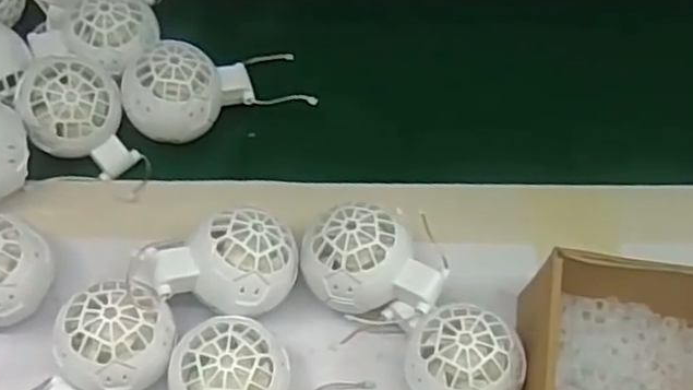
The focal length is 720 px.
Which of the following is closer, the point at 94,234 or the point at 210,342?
the point at 210,342

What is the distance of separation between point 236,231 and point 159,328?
0.07 metres

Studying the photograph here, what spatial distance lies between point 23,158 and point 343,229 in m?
0.20

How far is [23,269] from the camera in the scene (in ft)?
1.26

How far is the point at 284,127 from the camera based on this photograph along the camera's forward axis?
0.65m

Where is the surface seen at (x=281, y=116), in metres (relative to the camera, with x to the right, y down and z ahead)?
(-0.059, -0.069, 0.647)

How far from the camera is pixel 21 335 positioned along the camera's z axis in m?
0.41

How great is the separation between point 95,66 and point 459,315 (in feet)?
0.92

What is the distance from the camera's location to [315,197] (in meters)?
0.44

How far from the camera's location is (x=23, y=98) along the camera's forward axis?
437 mm

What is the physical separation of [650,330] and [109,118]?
0.35 metres

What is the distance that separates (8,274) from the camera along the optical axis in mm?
378

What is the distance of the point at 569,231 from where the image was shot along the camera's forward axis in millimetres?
467

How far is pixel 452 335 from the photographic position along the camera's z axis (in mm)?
369

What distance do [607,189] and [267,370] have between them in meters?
0.25

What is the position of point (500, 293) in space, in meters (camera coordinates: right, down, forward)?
(0.094, 0.061, 0.442)

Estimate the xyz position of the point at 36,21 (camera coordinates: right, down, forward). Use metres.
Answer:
(-0.213, -0.118, 0.498)

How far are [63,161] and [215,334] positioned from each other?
172 mm

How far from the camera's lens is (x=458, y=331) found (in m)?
0.37
